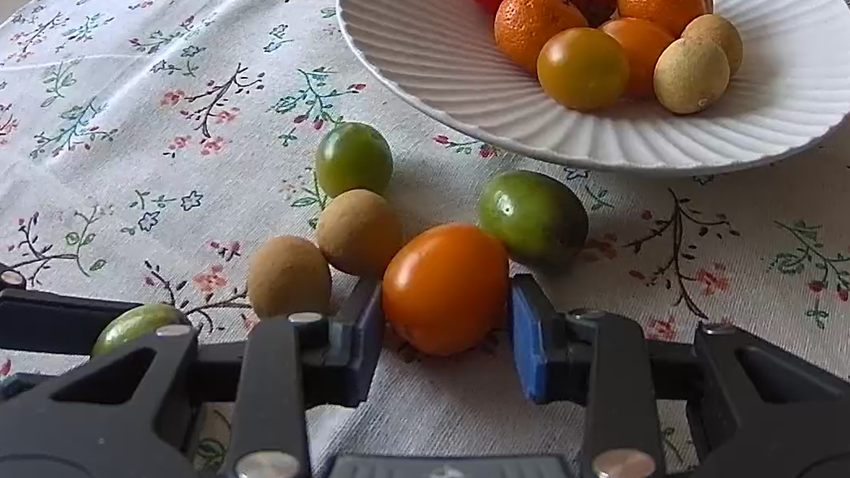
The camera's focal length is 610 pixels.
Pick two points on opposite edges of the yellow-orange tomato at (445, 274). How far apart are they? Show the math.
True size ≈ 3.3 cm
Opposite edges: (445, 224), (445, 355)
Size in the image = 355 - 224 = 131 px
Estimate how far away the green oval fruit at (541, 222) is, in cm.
17.0
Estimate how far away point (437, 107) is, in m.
0.171
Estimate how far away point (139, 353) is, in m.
0.079
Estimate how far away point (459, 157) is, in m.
0.212
